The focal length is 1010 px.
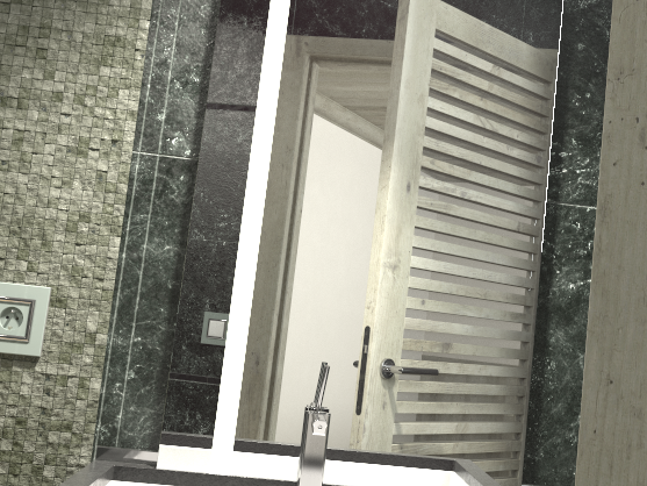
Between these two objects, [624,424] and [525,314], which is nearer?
[624,424]

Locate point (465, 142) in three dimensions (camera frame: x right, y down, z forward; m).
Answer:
(0.28, -0.20, 1.97)

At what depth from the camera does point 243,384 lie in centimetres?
193

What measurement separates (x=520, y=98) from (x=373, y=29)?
32 cm

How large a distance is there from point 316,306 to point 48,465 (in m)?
0.57

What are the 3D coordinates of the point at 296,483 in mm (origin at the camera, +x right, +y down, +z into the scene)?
(-47, 440, 1916)

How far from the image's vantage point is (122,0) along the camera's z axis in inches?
79.5

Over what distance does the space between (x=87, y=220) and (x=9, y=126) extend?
0.77 ft

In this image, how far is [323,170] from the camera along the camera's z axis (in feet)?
6.43

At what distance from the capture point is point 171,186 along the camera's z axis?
200cm

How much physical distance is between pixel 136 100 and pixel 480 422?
0.91m

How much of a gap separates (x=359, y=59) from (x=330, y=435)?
0.72 m

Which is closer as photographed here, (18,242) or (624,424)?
(624,424)

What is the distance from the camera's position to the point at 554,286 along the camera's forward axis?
200 cm

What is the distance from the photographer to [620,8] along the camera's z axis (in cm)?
73

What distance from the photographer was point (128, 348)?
1973 mm

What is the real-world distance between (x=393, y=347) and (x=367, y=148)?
384mm

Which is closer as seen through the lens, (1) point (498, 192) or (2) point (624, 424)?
(2) point (624, 424)

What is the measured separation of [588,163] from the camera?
202 cm

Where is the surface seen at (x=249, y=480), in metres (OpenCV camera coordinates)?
(-0.13, 0.43, 1.91)

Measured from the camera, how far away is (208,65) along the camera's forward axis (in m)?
2.01
